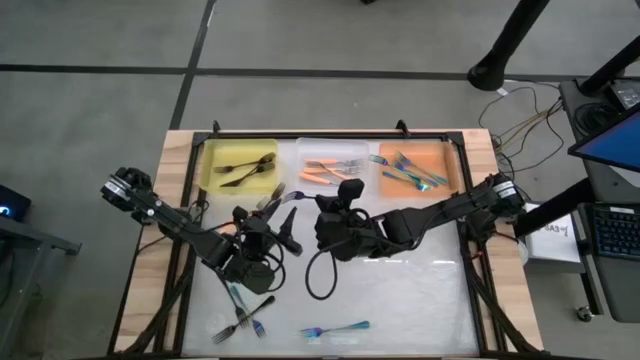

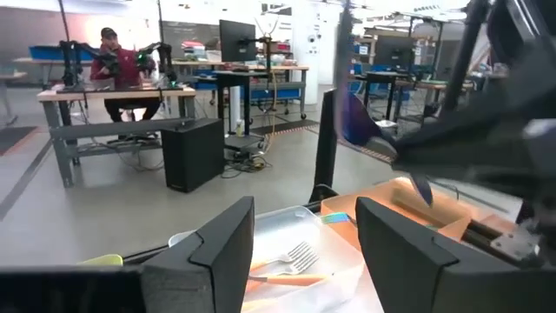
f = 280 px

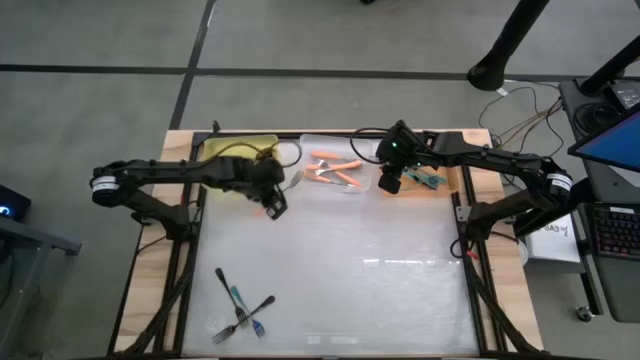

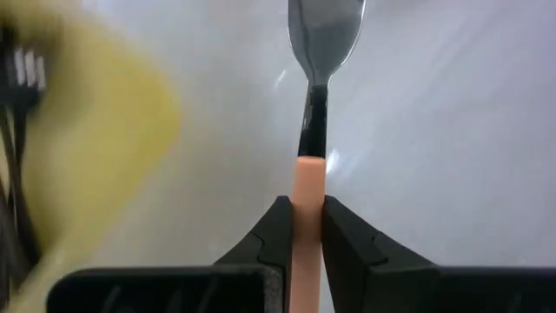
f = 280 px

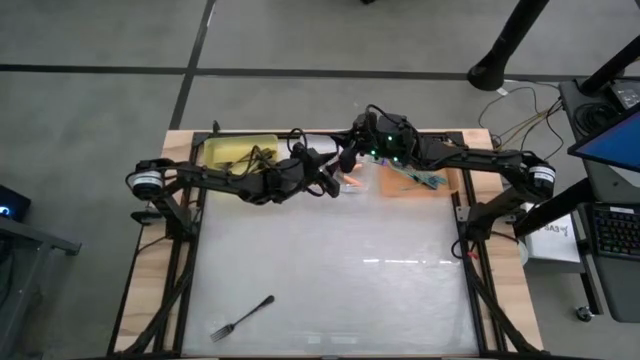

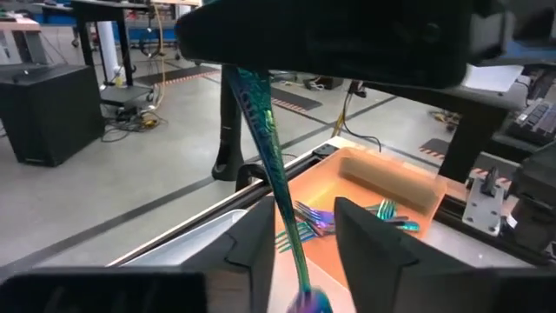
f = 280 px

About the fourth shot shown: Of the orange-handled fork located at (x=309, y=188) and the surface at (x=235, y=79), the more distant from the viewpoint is the surface at (x=235, y=79).
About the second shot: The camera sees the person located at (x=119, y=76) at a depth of 275 cm.
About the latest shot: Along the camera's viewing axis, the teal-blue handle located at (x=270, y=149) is 10 cm out.
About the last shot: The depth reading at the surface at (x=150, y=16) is 283 cm.
